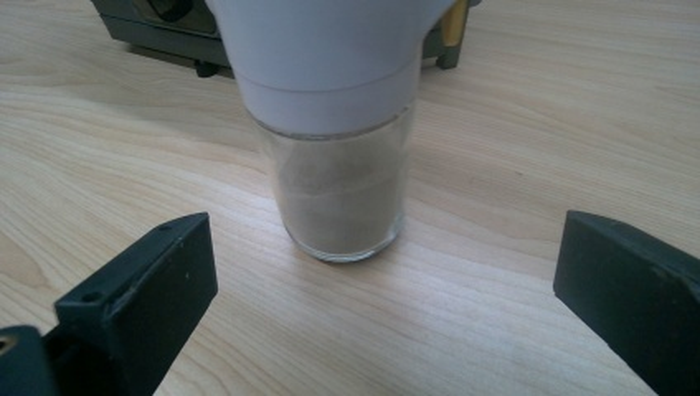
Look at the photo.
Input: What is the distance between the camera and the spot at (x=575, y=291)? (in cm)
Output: 8.3
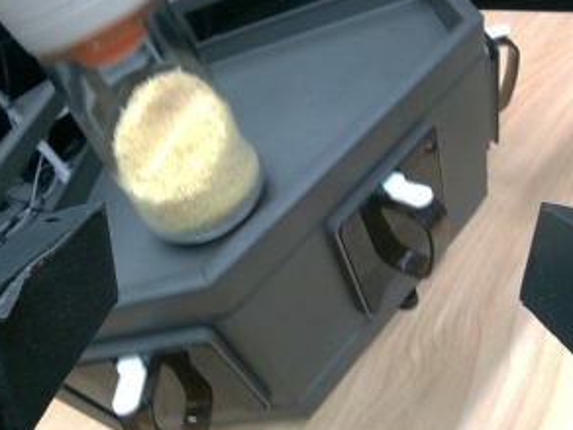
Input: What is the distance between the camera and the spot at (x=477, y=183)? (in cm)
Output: 28.4
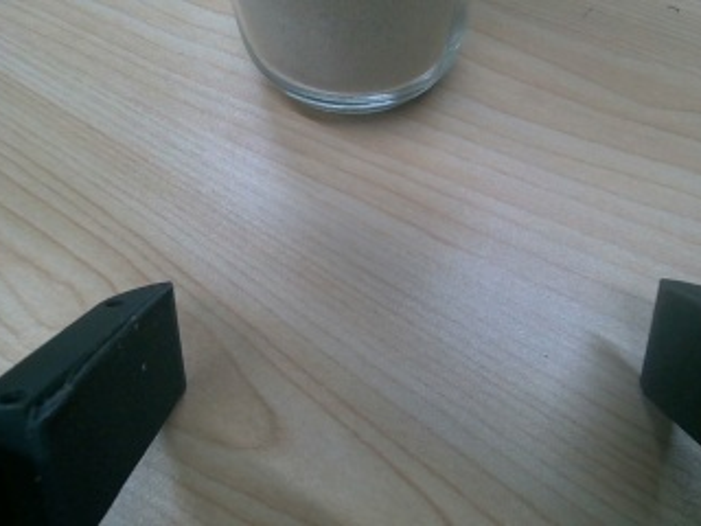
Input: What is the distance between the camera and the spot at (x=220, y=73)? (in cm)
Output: 14.3
